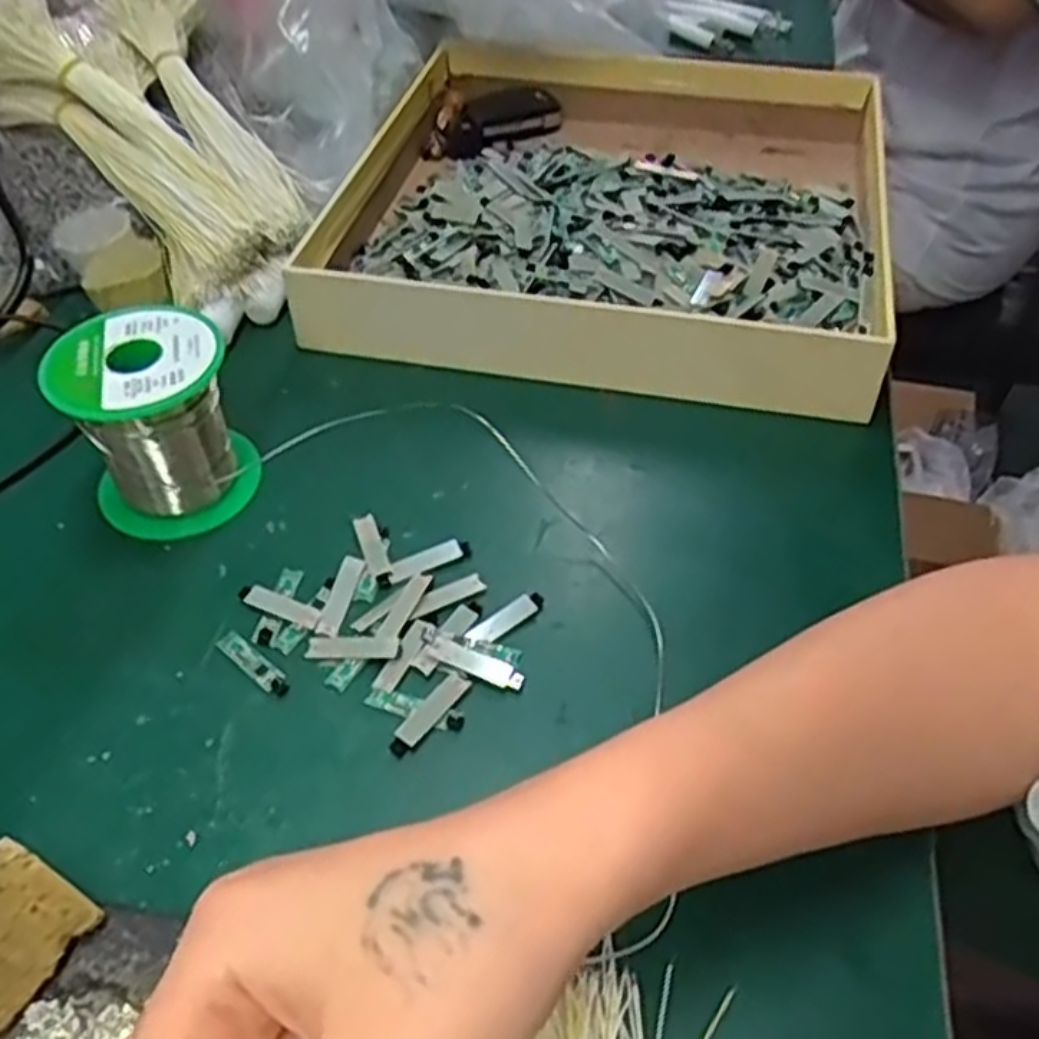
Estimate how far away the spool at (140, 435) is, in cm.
39.7
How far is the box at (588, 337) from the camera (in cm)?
54.0
